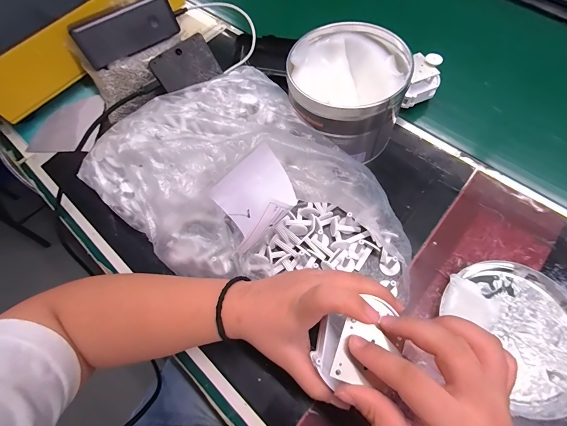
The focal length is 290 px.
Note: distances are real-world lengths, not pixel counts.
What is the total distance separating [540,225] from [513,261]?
60mm

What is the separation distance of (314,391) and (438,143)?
12.45 inches

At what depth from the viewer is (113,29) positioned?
0.374 meters

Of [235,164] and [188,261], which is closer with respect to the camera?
[235,164]

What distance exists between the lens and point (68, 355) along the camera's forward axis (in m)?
0.237

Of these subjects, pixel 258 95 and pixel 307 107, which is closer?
pixel 307 107

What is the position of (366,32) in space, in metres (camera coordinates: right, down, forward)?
(0.094, -0.202, 0.327)

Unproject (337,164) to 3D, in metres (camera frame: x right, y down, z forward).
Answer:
(0.053, -0.047, 0.282)

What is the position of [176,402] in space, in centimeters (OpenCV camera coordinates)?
(-15.1, 26.9, 41.8)

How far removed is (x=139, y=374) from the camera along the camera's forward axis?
1.447 feet

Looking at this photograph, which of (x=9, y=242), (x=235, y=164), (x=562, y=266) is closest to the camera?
(x=235, y=164)

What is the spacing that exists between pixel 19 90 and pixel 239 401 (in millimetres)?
477

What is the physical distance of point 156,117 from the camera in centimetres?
33.3

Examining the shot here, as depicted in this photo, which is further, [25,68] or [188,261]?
[25,68]

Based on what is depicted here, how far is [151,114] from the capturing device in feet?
1.091

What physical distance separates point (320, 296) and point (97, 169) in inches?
11.48

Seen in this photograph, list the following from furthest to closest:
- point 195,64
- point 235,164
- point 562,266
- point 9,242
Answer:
point 9,242, point 195,64, point 562,266, point 235,164

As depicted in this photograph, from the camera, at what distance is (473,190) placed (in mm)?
335

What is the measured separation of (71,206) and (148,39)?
0.244m

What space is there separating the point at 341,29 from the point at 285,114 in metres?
0.118

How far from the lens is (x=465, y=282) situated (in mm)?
276

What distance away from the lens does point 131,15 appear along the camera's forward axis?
378 millimetres

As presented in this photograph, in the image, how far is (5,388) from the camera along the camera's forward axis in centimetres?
19.3
